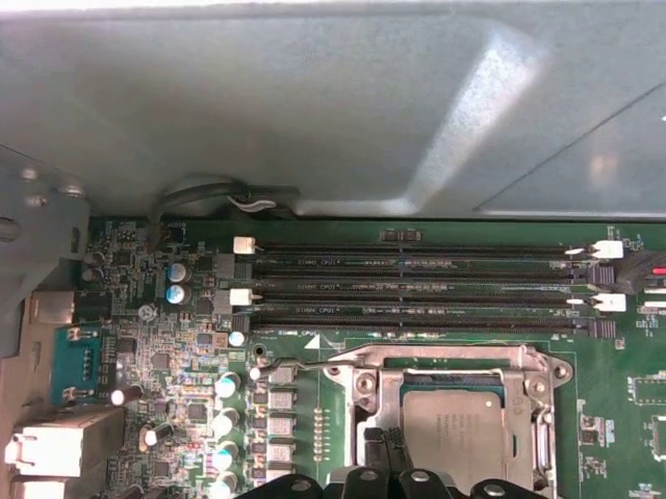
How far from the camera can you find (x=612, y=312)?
0.16 meters

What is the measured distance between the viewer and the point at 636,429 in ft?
0.55

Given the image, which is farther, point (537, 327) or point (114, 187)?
point (537, 327)

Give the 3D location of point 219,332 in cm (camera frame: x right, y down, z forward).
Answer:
(-4.9, 3.3, 17.6)

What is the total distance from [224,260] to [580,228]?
0.15 meters

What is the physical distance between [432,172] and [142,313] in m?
0.14

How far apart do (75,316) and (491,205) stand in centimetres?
16.6

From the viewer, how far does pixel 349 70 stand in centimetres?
7.0

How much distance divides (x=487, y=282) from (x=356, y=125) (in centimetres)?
10.7

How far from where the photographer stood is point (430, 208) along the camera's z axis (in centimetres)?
16.4

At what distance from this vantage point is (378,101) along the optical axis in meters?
0.08

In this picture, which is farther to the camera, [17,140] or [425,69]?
[17,140]

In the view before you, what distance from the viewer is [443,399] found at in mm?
162

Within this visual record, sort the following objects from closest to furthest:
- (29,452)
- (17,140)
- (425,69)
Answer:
(425,69) → (17,140) → (29,452)

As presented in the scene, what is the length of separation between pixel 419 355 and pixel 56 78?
0.490 ft

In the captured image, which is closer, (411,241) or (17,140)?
(17,140)

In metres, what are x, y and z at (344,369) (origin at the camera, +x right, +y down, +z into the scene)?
(0.005, 0.048, 0.171)

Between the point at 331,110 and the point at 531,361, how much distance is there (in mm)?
137

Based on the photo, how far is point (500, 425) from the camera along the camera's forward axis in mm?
161

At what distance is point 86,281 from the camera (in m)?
0.18

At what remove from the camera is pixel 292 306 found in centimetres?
17.6

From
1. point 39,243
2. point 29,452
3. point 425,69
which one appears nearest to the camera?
point 425,69

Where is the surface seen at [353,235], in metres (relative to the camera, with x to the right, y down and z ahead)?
(0.009, -0.008, 0.178)
